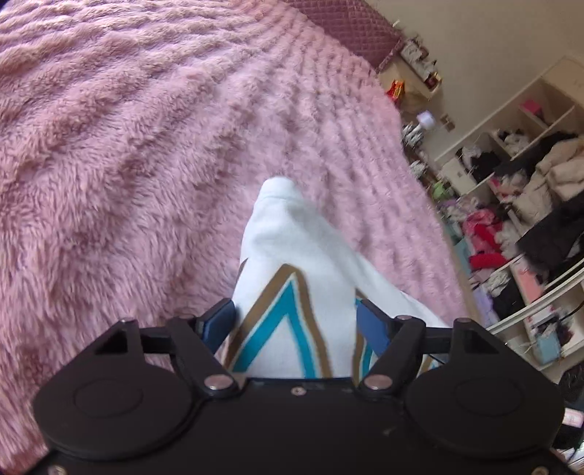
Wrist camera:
Of the small framed sign at pixel 413,52 and point 453,126, the one farther from the camera is point 453,126.
Of point 447,25 and point 352,418, the one farther from the camera is point 447,25.
Of point 421,82 and point 75,230, the one farther from the camera is point 421,82.
Of point 108,253 and point 519,323, the one farther from the camera is point 519,323.
The 3D distance between point 453,126 and the small framed sign at pixel 413,52 comes to 85 cm.
